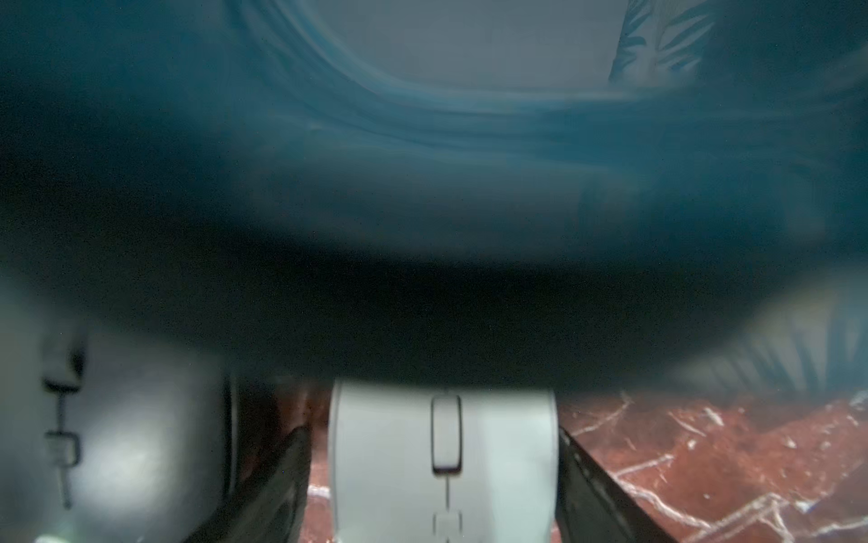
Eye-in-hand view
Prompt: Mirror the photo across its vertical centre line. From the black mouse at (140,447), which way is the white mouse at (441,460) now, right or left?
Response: left

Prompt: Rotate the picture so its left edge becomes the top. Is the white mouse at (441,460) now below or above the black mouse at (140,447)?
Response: below

